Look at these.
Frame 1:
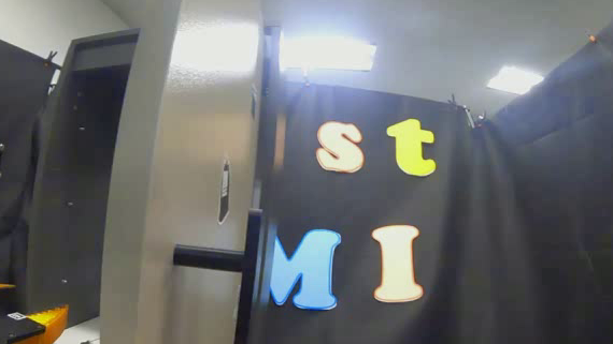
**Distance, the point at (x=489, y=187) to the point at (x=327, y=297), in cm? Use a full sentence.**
A straight line from the point at (x=489, y=187) to the point at (x=327, y=297) would be 69.0 centimeters long.

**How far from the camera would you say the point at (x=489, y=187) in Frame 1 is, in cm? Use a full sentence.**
The photo places the point at (x=489, y=187) in Frame 1 at a depth of 105.0 centimeters.

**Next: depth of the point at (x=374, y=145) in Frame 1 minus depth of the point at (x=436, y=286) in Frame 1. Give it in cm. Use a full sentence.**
The camera's distance to the point at (x=374, y=145) in Frame 1 is greater than its distance to the point at (x=436, y=286) in Frame 1 by 27.3 centimeters.

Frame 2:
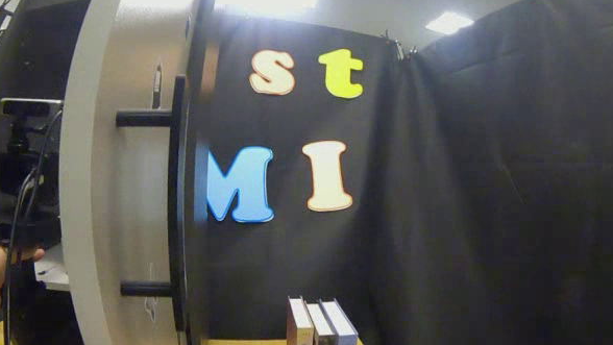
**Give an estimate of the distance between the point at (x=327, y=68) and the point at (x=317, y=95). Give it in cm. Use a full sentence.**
The 3D distance between the point at (x=327, y=68) and the point at (x=317, y=95) comes to 18.1 centimeters.

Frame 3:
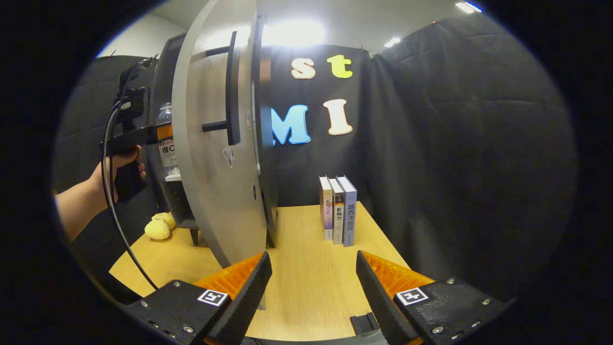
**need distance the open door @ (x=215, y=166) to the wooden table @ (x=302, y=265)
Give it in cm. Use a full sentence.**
The direct distance between the open door @ (x=215, y=166) and the wooden table @ (x=302, y=265) works out to 43.4 centimeters.

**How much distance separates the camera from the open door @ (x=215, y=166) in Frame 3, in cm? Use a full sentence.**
The open door @ (x=215, y=166) in Frame 3 sits 18.2 centimeters from the camera.

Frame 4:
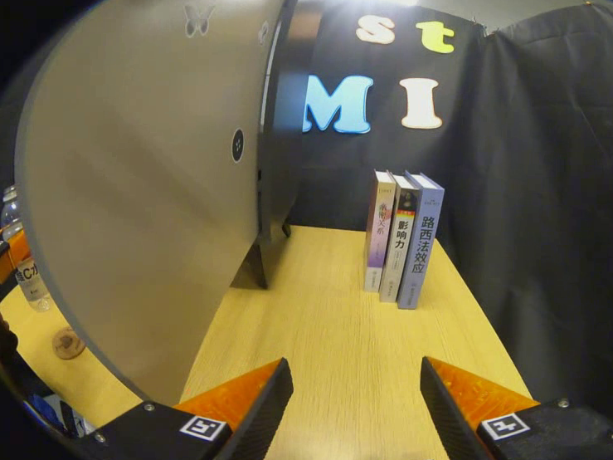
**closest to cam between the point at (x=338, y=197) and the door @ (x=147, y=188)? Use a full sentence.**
For the point at (x=338, y=197) versus the door @ (x=147, y=188), closer to the camera is the door @ (x=147, y=188).

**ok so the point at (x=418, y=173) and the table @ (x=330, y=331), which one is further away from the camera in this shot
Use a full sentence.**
For the point at (x=418, y=173) versus the table @ (x=330, y=331), the deeper object is the point at (x=418, y=173).

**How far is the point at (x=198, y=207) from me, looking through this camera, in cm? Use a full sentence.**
Measured from the camera, the point at (x=198, y=207) is 21.7 centimeters away.

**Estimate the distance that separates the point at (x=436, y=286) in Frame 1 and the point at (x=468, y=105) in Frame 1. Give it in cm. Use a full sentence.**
The distance of the point at (x=436, y=286) in Frame 1 from the point at (x=468, y=105) in Frame 1 is about 91.6 centimeters.

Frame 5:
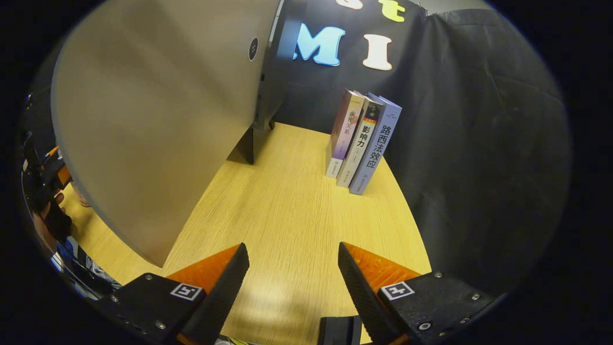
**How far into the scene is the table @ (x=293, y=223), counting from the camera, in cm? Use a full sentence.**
The range from the camera to the table @ (x=293, y=223) is 30.8 centimeters.

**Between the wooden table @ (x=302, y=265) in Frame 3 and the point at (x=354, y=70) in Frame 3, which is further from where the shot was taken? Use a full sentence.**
Between the point at (x=354, y=70) in Frame 3 and the wooden table @ (x=302, y=265) in Frame 3, the one lying at greater depth is the point at (x=354, y=70) in Frame 3.

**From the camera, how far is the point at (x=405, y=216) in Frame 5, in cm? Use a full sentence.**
The camera is separated from the point at (x=405, y=216) in Frame 5 by 36.6 centimeters.

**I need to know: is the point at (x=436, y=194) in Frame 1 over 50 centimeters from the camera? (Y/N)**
Y.

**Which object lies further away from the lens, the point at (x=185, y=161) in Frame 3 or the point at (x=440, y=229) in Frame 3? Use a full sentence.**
Comparing how far the point at (x=185, y=161) in Frame 3 and the point at (x=440, y=229) in Frame 3 are from the camera, the farther is the point at (x=440, y=229) in Frame 3.

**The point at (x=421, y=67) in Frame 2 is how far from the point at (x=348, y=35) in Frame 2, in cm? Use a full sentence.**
Measured in 3D, the distance from the point at (x=348, y=35) in Frame 2 to the point at (x=421, y=67) in Frame 2 is 41.9 centimeters.

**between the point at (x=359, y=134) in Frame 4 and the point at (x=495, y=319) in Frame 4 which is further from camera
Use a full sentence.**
Between the point at (x=359, y=134) in Frame 4 and the point at (x=495, y=319) in Frame 4, the more distant from the lens is the point at (x=359, y=134) in Frame 4.

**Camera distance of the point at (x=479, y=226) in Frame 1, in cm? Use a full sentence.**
The camera is separated from the point at (x=479, y=226) in Frame 1 by 100.4 centimeters.

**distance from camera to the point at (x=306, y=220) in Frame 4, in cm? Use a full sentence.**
The estimated depth of the point at (x=306, y=220) in Frame 4 from the camera is 91.8 centimeters.

